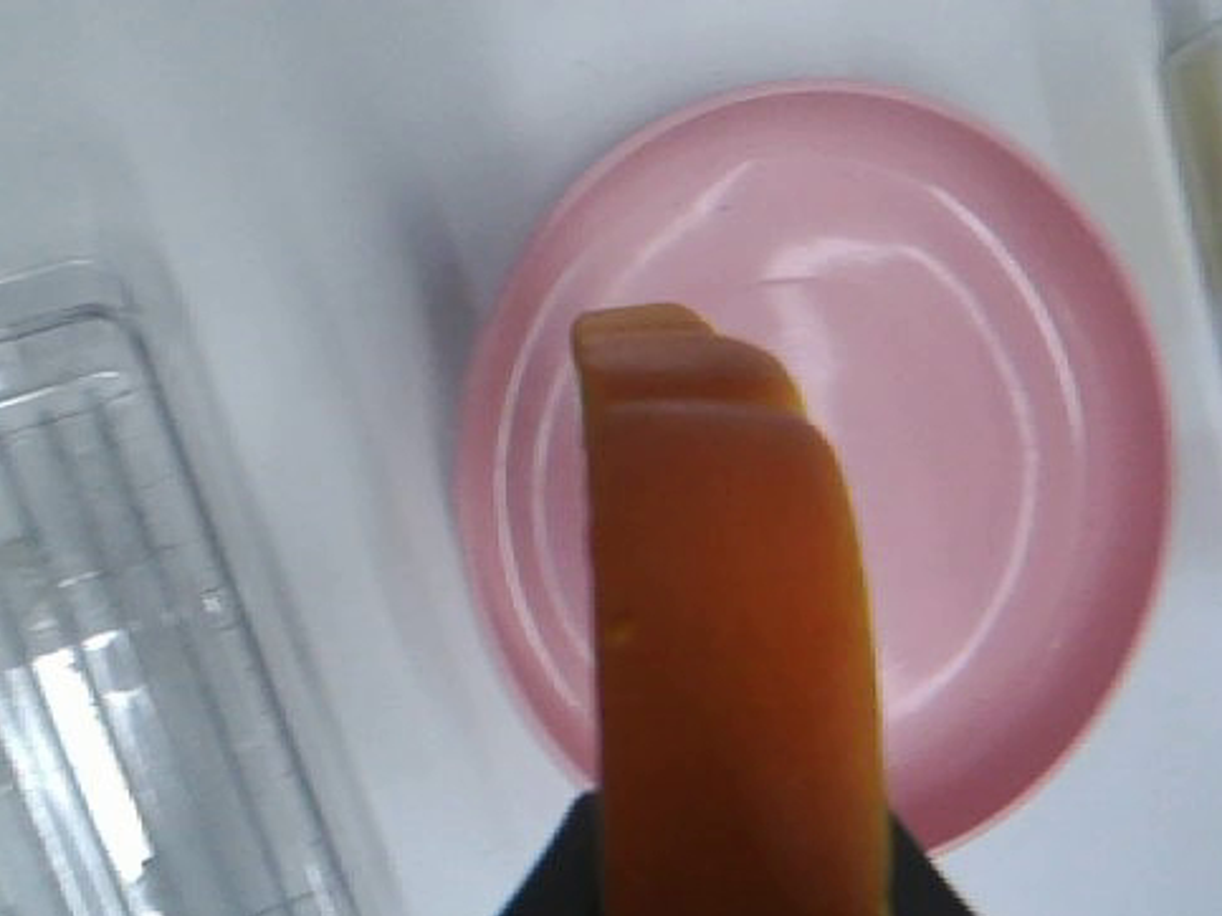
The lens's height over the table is 33 centimetres.
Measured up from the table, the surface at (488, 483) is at 2 centimetres.
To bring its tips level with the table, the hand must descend 22 centimetres.
